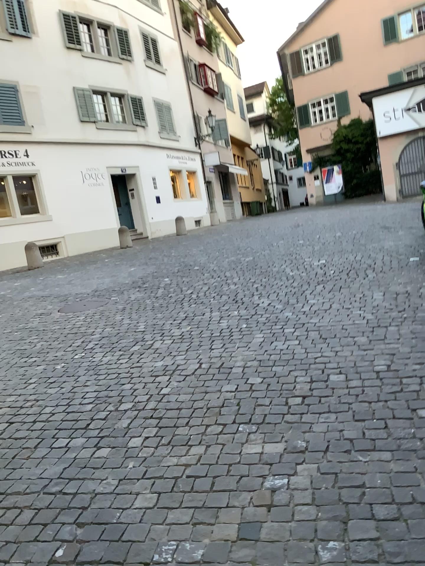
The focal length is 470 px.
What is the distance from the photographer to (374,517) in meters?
1.87

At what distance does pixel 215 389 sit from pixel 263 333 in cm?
116

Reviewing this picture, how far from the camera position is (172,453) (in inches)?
103

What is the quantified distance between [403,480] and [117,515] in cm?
129

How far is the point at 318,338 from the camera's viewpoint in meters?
4.02

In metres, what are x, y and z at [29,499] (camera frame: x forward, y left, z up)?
(2.41, 0.93, -1.14)

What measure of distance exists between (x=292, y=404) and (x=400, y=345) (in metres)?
1.13

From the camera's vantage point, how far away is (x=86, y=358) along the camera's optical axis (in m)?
4.66

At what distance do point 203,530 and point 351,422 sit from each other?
1.05m

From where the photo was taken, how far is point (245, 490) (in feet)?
7.14

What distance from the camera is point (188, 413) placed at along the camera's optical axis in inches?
121

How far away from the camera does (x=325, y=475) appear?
7.13 ft

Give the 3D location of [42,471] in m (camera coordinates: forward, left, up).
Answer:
(2.67, 0.96, -1.10)

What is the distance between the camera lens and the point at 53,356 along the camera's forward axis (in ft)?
16.0

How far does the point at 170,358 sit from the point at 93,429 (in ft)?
4.09

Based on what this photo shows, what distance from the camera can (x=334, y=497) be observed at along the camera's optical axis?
2016 millimetres

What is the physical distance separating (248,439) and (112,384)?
156 cm

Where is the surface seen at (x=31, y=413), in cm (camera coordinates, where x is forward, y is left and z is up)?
(349, 134, -101)
